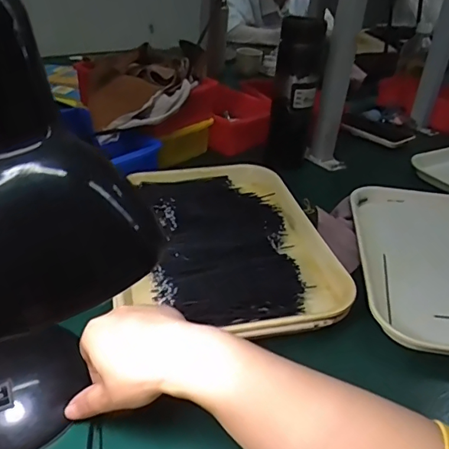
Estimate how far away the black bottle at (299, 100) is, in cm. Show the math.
Endpoints: (307, 16), (282, 168)
True size ≈ 23.6 cm
Apparent size = √((307 - 282)² + (168 - 16)²) = 154 px
Focal length ≈ 480 px
Distance from the camera = focal length × true size / apparent size = 480 × 23.6 / 154 = 73.6 cm
